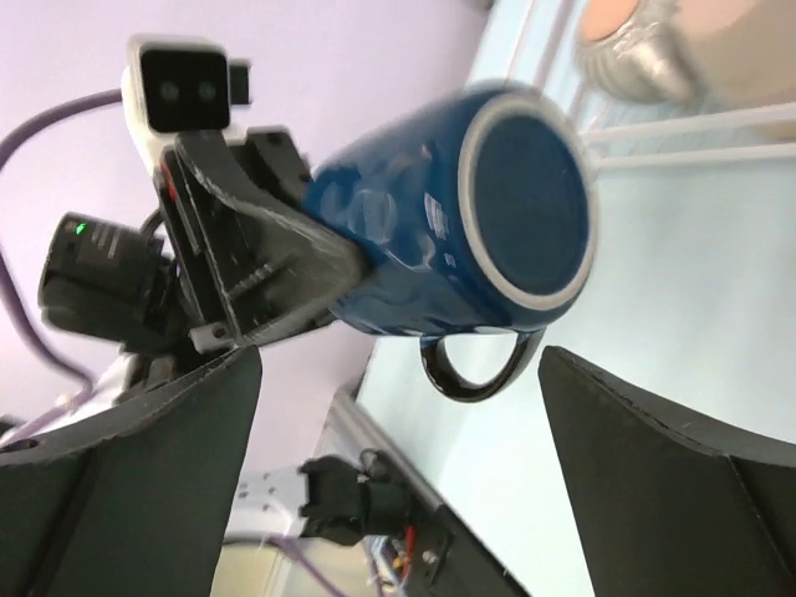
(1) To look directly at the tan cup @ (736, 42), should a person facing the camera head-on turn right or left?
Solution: left
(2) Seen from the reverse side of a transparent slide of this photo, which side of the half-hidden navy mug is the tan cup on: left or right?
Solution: left
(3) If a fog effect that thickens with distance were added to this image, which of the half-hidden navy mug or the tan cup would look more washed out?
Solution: the tan cup
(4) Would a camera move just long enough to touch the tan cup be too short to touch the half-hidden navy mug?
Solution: no
